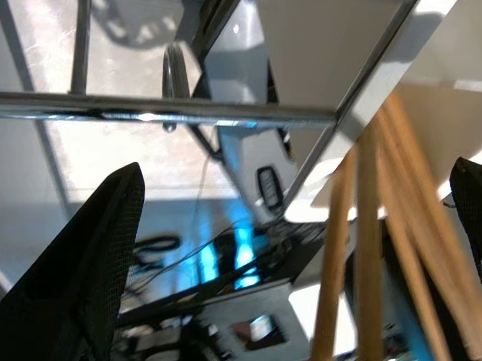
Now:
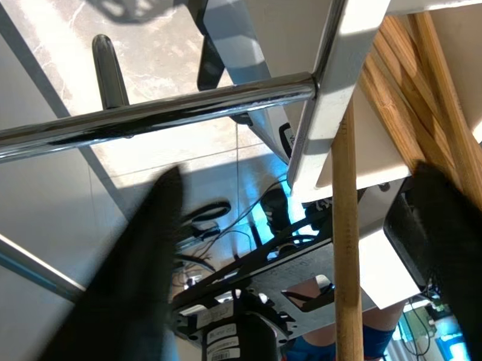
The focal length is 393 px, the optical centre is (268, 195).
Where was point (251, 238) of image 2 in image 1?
[193, 280]
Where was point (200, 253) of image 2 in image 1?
[138, 286]
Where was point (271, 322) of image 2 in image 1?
[213, 356]
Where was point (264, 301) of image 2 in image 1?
[211, 333]
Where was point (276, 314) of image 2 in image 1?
[219, 349]
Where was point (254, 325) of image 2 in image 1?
[197, 356]
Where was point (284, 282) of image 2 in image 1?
[234, 317]
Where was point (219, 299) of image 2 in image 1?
[165, 324]
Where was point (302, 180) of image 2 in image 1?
[302, 195]
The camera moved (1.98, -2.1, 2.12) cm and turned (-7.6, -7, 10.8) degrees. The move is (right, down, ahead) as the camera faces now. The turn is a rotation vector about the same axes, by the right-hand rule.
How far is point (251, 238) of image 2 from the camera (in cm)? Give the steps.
Same point in image 1: (193, 280)
Lens distortion: small
With the camera's turn undone = (193, 280) rotated by (7.6, 7, -10.8) degrees = (254, 234)
Parallax in y = 234 − 238 = -4 px, too small to triangulate
Estimated depth ≈ 193.3 cm
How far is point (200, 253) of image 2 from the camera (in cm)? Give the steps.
Same point in image 1: (138, 286)
Lens distortion: small
With the camera's turn undone = (138, 286) rotated by (7.6, 7, -10.8) degrees = (205, 248)
Parallax in x = 205 − 200 = 5 px, too small to triangulate
Estimated depth ≈ 192.5 cm
